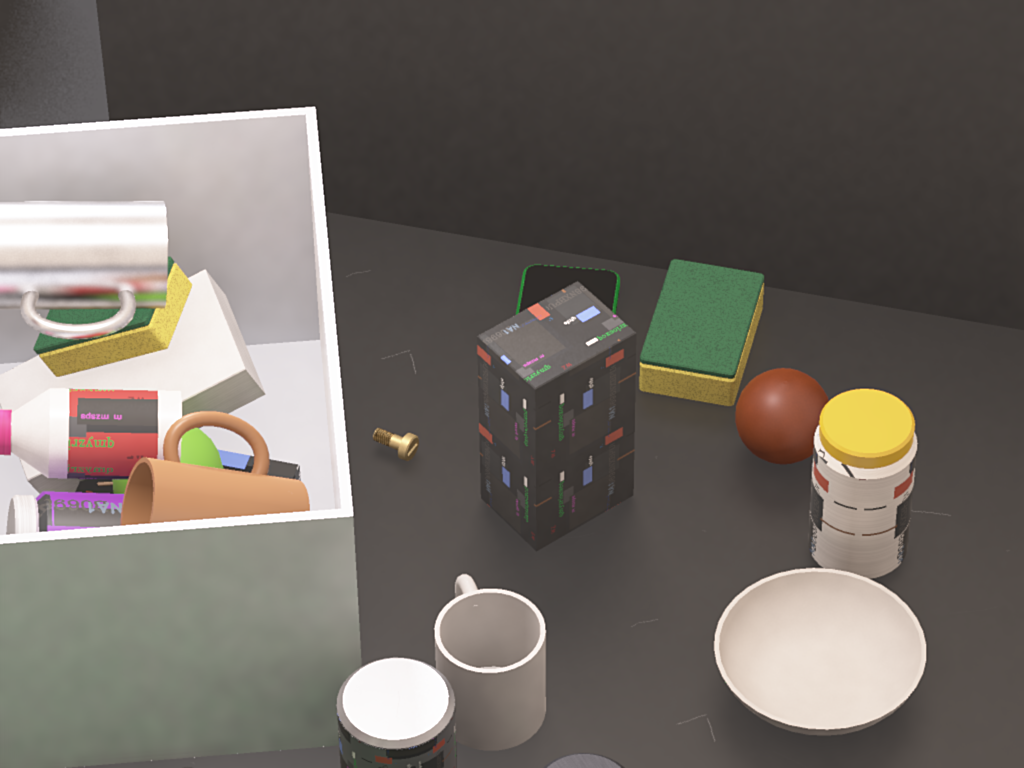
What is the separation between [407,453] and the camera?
2761 mm

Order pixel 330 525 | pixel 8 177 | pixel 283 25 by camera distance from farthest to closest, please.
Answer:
pixel 283 25 → pixel 8 177 → pixel 330 525

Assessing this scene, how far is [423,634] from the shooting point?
2.660m

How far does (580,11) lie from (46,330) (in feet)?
2.107

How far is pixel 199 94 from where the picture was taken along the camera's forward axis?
324.4cm

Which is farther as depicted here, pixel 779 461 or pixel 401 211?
pixel 401 211

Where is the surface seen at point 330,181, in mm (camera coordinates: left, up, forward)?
(150, 167, 3276)

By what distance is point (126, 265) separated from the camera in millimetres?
2627

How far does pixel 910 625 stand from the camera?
2.620 m

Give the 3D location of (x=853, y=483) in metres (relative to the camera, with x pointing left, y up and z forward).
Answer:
(-0.225, -0.066, 2.617)

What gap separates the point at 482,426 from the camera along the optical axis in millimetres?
2690

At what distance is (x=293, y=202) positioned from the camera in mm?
2755

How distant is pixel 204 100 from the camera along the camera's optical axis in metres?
3.247

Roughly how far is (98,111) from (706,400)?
55.75 inches

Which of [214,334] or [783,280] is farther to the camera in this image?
[783,280]

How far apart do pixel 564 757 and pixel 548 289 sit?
21.26 inches

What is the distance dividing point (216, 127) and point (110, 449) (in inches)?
10.00
